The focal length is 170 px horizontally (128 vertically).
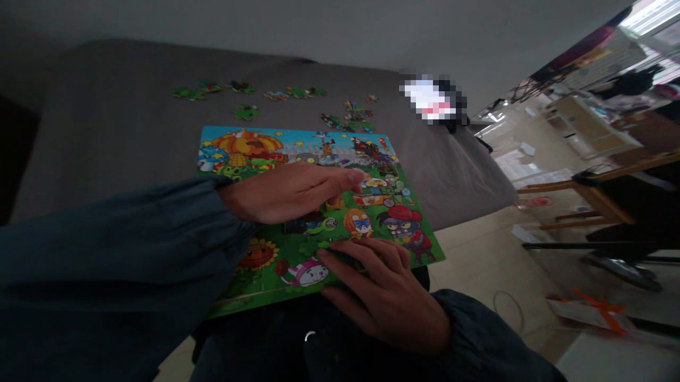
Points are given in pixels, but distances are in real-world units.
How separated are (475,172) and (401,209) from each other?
23.3 cm

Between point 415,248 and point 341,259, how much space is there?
107mm

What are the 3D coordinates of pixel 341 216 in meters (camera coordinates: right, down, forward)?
(-0.005, 0.045, 0.229)

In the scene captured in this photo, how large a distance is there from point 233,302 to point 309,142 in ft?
0.903

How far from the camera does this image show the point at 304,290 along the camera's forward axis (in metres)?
0.178

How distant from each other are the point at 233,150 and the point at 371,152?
21.4 cm

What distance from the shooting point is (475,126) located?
4.258 ft

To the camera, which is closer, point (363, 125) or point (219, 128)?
point (219, 128)

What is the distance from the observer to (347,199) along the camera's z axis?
0.800ft

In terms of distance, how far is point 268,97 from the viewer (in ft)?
0.963

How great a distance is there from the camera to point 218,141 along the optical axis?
0.237 m

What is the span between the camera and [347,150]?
0.954 feet

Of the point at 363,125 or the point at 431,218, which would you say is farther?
the point at 363,125

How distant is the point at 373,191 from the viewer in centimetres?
26.2

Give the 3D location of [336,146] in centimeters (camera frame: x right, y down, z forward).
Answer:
(-1.4, -10.2, 28.9)

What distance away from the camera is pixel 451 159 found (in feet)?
1.168

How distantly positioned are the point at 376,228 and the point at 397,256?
6.0cm

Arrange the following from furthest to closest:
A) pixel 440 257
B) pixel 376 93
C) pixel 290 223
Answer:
1. pixel 376 93
2. pixel 440 257
3. pixel 290 223

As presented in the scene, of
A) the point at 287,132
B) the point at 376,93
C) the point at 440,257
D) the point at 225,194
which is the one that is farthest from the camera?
the point at 376,93

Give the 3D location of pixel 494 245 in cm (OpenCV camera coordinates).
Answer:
(106.5, 51.2, 121.2)

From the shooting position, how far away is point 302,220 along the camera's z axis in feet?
0.709

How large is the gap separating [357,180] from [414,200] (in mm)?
165

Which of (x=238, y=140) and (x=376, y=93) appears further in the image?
(x=376, y=93)
